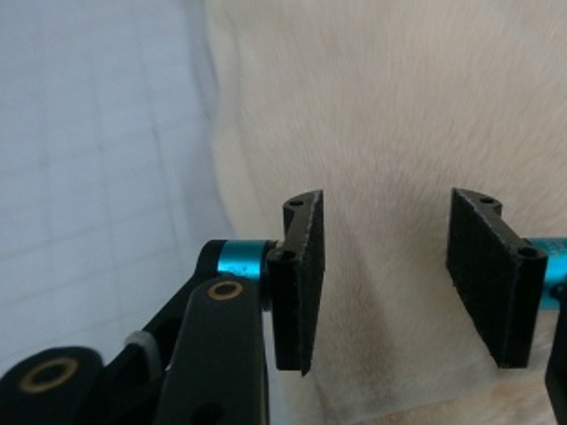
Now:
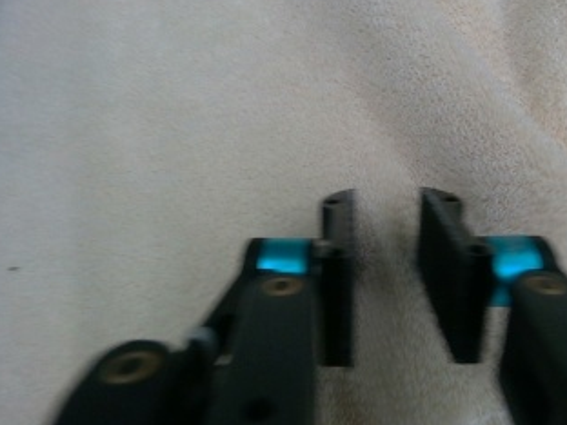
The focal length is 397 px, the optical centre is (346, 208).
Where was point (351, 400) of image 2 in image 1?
out of view
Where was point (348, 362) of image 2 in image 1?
on the gripper
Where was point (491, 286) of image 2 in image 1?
on the gripper
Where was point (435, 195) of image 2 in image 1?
on the gripper
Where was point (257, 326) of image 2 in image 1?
on the gripper
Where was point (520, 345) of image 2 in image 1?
on the gripper
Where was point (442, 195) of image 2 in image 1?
on the gripper
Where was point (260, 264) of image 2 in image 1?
on the gripper
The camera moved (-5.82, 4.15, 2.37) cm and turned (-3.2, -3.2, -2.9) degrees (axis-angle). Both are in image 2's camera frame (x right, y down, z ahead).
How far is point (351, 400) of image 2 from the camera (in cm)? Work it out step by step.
In image 1: out of view, so can't triangulate
Depth by eye: about 12.5 cm
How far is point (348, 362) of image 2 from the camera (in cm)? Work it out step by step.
In image 1: it moves with the camera, so can't triangulate
Depth by eye: about 8.6 cm
